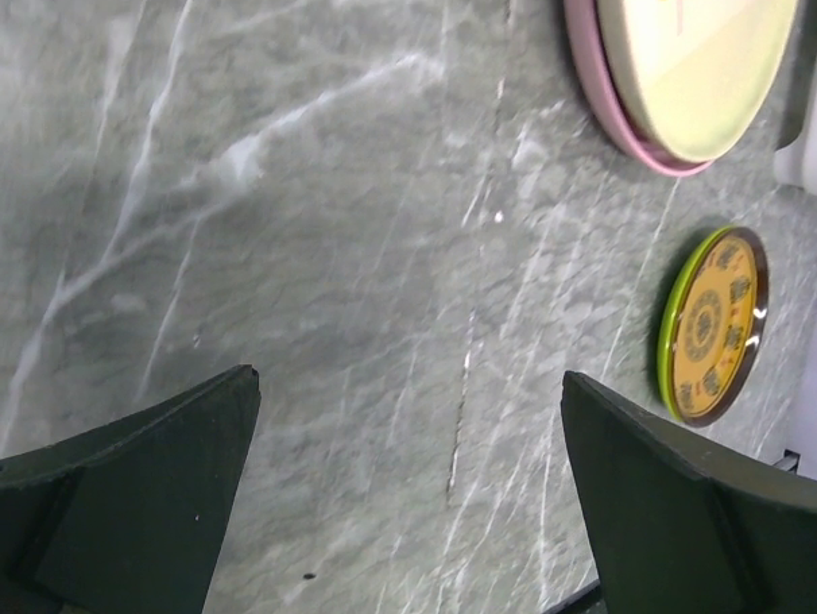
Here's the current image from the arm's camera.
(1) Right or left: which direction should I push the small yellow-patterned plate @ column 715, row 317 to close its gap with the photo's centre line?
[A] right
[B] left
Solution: B
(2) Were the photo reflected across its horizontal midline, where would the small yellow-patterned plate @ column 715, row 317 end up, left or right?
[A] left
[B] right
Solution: B
